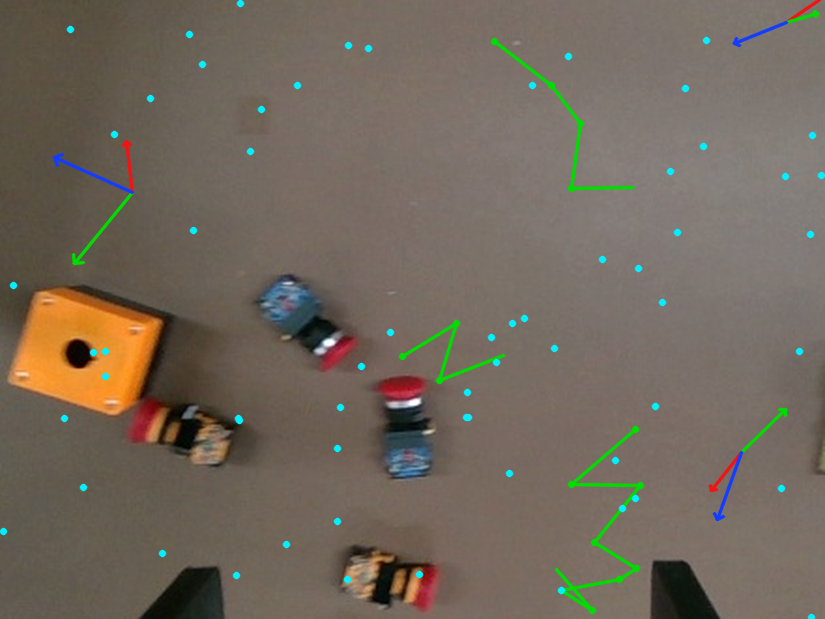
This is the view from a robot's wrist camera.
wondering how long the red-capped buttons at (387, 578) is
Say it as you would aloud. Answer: Eight centimetres.
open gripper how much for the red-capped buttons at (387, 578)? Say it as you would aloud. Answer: Four centimetres.
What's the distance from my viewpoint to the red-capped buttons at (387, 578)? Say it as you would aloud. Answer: Fifty-nine centimetres.
